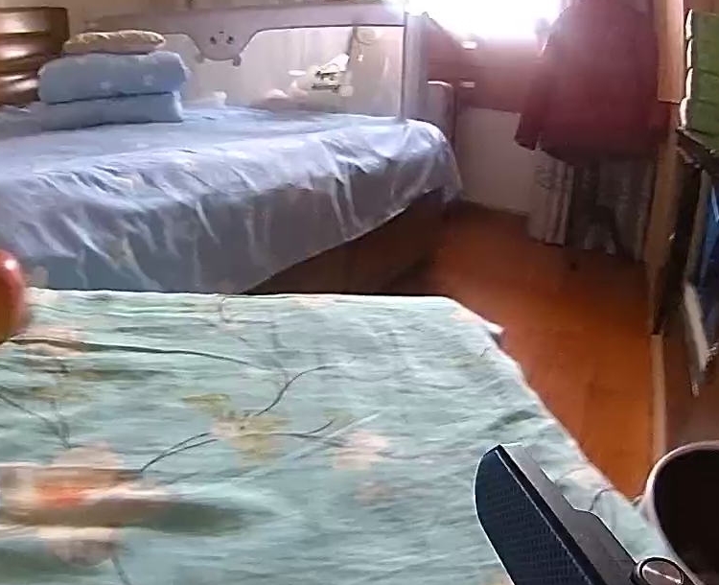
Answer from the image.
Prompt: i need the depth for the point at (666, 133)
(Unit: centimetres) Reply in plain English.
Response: The distance between the camera and the point at (666, 133) comes out to 190.3 centimeters.

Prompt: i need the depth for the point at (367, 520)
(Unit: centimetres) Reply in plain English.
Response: The distance between the camera and the point at (367, 520) comes out to 29.5 centimeters.

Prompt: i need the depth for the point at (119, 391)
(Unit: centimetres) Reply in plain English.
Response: The distance between the camera and the point at (119, 391) comes out to 38.2 centimeters.

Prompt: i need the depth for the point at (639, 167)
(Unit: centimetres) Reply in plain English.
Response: The distance between the camera and the point at (639, 167) comes out to 233.8 centimeters.

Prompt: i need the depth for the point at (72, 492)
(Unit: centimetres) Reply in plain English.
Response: The distance between the camera and the point at (72, 492) comes out to 28.1 centimeters.

